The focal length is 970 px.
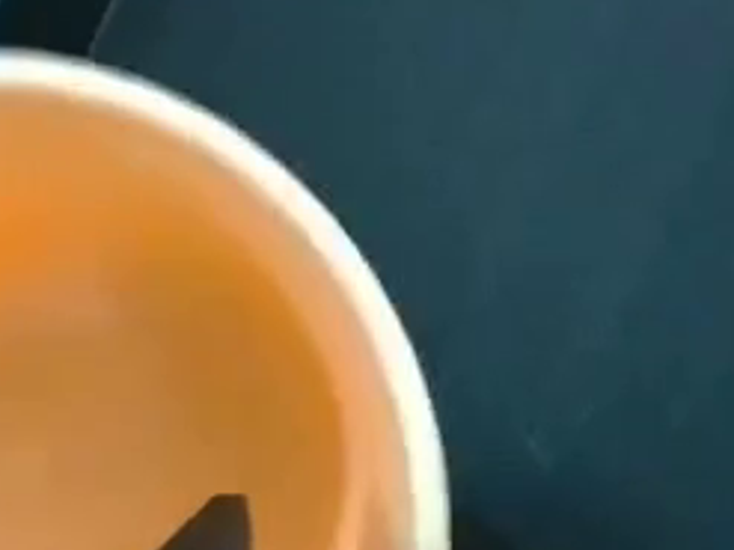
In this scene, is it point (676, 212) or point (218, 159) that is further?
point (676, 212)

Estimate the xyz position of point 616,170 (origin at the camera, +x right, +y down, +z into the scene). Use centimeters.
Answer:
(5.0, -2.1, 20.7)

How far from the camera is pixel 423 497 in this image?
0.279 feet

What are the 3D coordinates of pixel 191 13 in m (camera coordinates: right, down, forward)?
(-0.037, -0.054, 0.202)

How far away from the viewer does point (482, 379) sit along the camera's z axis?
0.640ft

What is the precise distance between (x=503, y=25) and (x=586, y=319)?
63 millimetres

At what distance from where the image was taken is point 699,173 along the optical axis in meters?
0.21

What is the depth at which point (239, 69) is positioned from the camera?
0.660ft

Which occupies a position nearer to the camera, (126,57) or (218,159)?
(218,159)

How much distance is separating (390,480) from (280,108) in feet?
0.41

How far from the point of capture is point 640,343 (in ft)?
0.66

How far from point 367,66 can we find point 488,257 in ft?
0.15

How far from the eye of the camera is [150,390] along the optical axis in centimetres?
13.9

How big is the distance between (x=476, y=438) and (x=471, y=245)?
0.128 ft

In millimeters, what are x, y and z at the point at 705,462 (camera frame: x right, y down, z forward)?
(66, 38, 197)

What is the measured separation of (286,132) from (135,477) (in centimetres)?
8.6

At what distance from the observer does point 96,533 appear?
0.14 m

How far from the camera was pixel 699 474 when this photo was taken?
0.20m

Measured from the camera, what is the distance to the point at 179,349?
0.14 meters

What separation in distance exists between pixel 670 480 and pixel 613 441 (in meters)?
0.01
